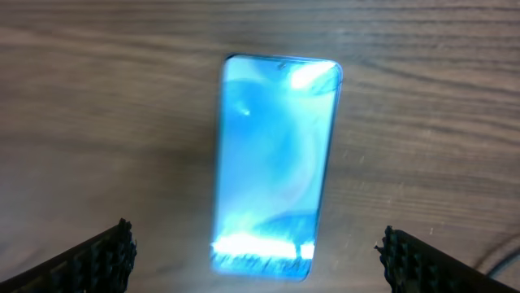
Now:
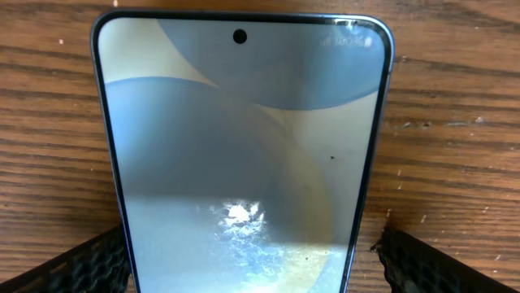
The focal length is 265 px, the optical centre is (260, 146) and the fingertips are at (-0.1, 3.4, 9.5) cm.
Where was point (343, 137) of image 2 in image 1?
[319, 113]
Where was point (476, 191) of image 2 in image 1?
[386, 145]
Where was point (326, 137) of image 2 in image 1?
[311, 113]
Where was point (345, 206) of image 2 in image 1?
[321, 148]
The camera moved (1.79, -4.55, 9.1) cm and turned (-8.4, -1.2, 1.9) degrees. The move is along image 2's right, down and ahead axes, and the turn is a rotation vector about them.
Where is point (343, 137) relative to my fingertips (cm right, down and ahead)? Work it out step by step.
Same point in image 1: (319, 113)
Lens distortion: small
Corrected for the turn = (319, 113) rotated by (8.4, 1.2, -1.9) degrees = (325, 70)
Shift in y = 70 - 137 = -67 px
Pixels from centre = 70 - 146 = -76 px
Depth = (focal length * move down - pixels from centre * move ahead) / shift = (265 * (-4.55) - (-76) * 9.1) / (-67) = (-1205.75 - (-691.6)) / (-67) = -514.15 / (-67) = 7.7 cm
Right of the camera = (x - centre x) * depth / focal length = (343 - 260) * 7.7 / 265 = 2.4 cm
Down from the camera = (y - centre y) * depth / focal length = (137 - 146) * 7.7 / 265 = -0.3 cm
From the fingertips = (right, down, depth) - fingertips = (2.4, -0.3, 7.7) - (-0.1, 3.4, 9.5) = (2.5, -3.7, -1.8) cm
Between the fingers? no
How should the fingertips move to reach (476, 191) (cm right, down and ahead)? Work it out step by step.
Same point in image 1: (386, 145)
Lens distortion: small
Corrected for the turn = (386, 145) rotated by (8.4, 1.2, -1.9) degrees = (394, 101)
Shift in y = 101 - 191 = -90 px
Pixels from centre = 101 - 146 = -45 px
Depth = (focal length * move down - pixels from centre * move ahead) / shift = (265 * (-4.55) - (-45) * 9.1) / (-90) = (-1205.75 - (-409.5)) / (-90) = -796.25 / (-90) = 8.8 cm
Right of the camera = (x - centre x) * depth / focal length = (476 - 260) * 8.8 / 265 = 7.2 cm
Down from the camera = (y - centre y) * depth / focal length = (191 - 146) * 8.8 / 265 = 1.5 cm
From the fingertips = (right, down, depth) - fingertips = (7.2, 1.5, 8.8) - (-0.1, 3.4, 9.5) = (7.3, -1.9, -0.7) cm
Between the fingers? no
